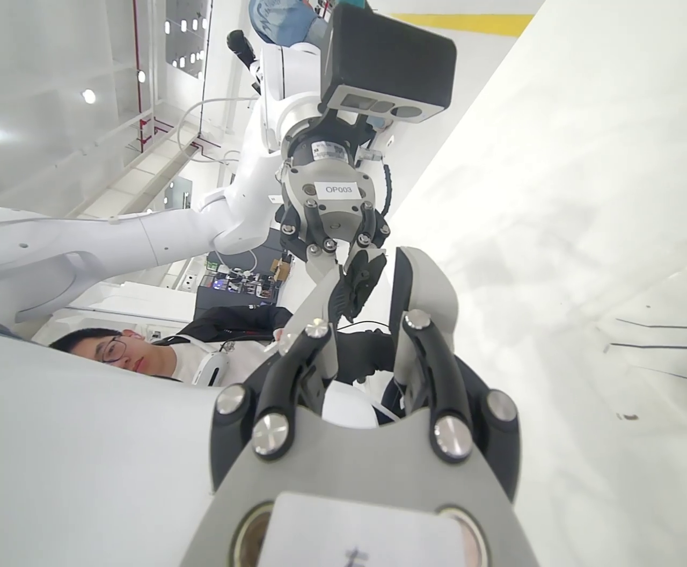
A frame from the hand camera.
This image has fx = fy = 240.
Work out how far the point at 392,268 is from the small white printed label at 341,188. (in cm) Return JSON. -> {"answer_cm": 35.5}
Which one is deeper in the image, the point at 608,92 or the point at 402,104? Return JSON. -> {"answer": "point at 608,92"}
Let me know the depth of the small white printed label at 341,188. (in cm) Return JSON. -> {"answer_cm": 18.9}
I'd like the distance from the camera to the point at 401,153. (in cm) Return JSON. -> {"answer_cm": 203.4}
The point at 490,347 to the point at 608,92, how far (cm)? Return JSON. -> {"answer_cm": 31.3}
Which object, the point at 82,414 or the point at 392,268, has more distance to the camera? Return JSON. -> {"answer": "point at 392,268"}
